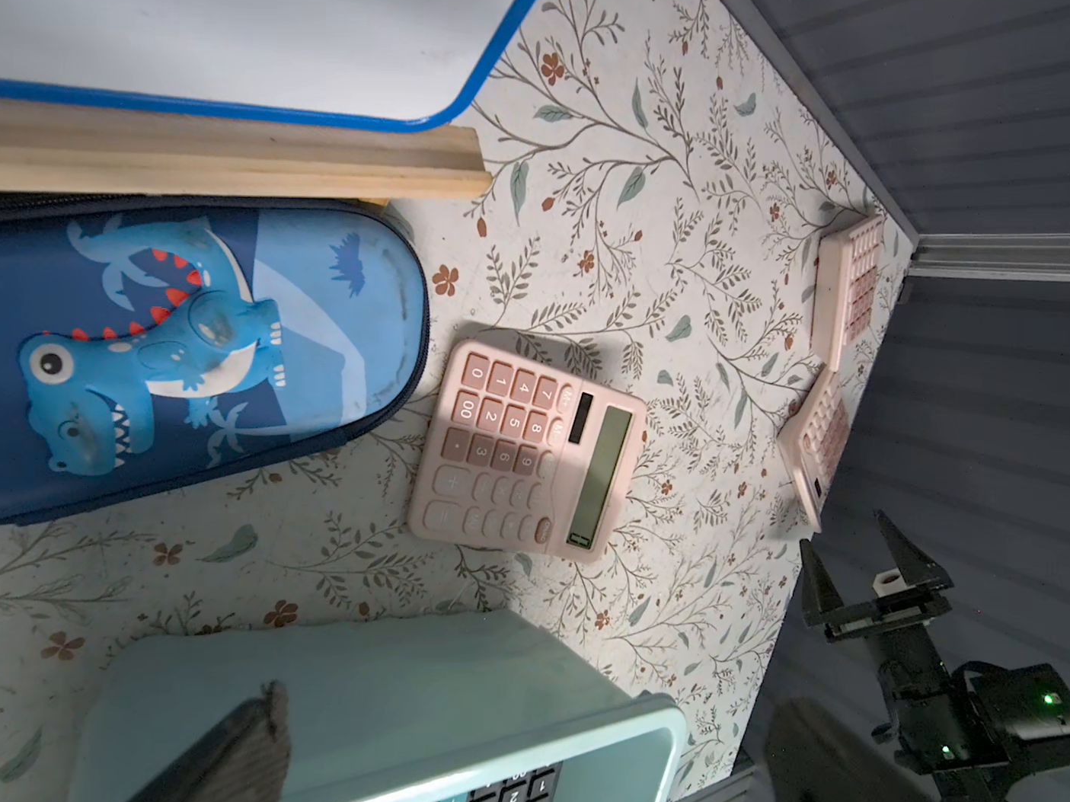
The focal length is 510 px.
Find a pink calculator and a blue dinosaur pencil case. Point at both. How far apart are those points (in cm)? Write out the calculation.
Pink calculator: pixel (533, 445), depth ≈ 33.6 cm
Blue dinosaur pencil case: pixel (51, 356), depth ≈ 17.9 cm
Offset across the image ≈ 17.6 cm
Depth offset = 33.6 - 17.9 = 15.7 cm
Distance = sqrt(offset across the image^2 + depth offset^2) = sqrt(17.6^2 + 15.7^2) = 23.6 cm
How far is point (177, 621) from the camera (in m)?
0.259
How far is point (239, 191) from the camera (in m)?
0.160
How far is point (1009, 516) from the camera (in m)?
0.596
